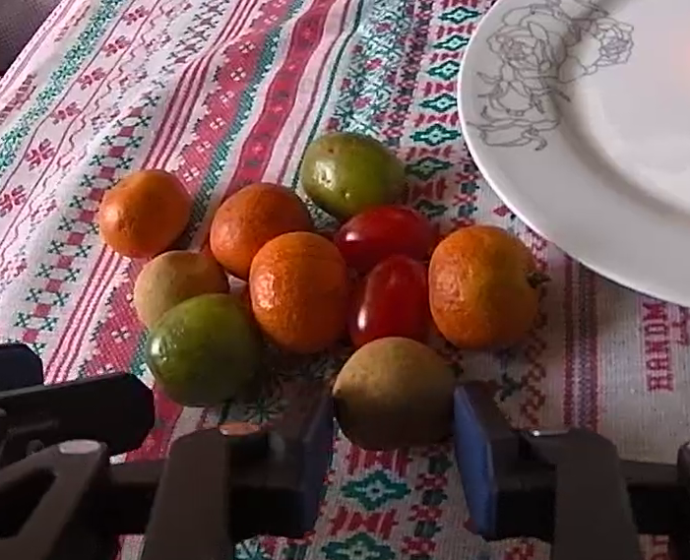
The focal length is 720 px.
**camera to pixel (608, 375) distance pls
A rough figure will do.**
17cm

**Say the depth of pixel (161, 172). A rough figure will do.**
25cm

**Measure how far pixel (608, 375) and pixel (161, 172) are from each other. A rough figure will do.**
16cm

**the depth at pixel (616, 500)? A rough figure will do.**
8cm

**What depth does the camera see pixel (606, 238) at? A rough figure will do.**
18cm

